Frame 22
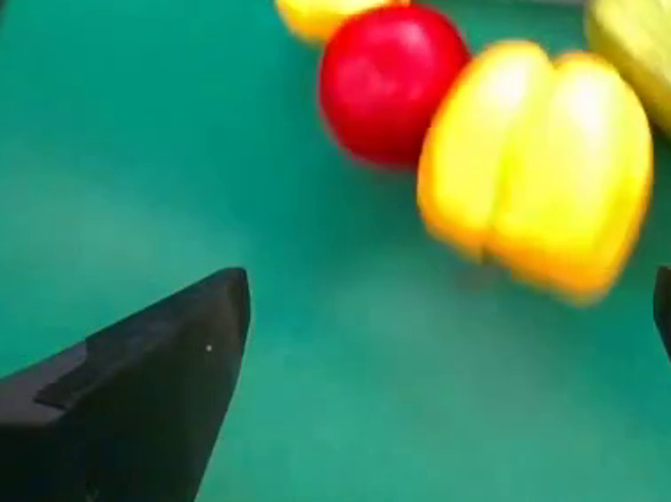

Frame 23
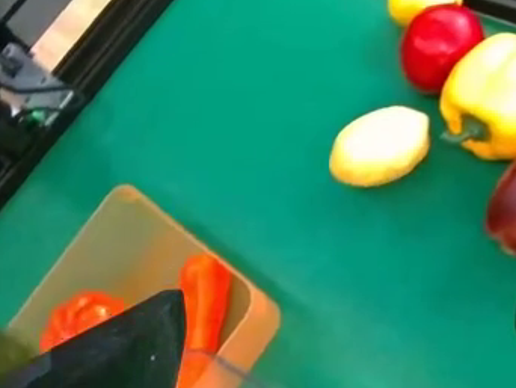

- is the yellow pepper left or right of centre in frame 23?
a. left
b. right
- b. right
